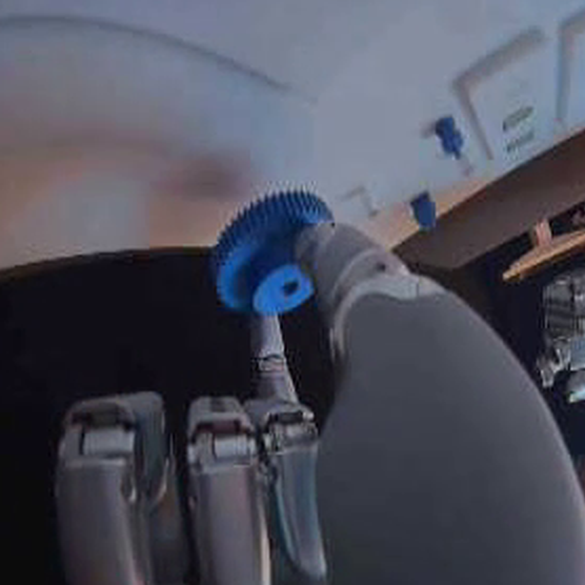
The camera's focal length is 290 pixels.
(1) Quick one: depth of the surface at 192,203 in inches? Roughly is fine.
Solution: ~6 in
(2) how far away is the surface at 379,123 from the camera in this shot
Report lengths in inches. Roughly is fine.
Solution: ~6 in
(3) From the camera's point of view, is the surface at 392,150 more than 5 in away?
Solution: yep
(4) Guess how far the surface at 402,200 is from the lens. Report lengths in inches. Roughly is fine.
Solution: ~9 in
(5) Estimate depth: the surface at 316,137. Report lengths in inches. Roughly is fine.
Solution: ~6 in
(6) Which object, the surface at 442,200 or the surface at 179,89, has more distance to the camera?
Solution: the surface at 442,200
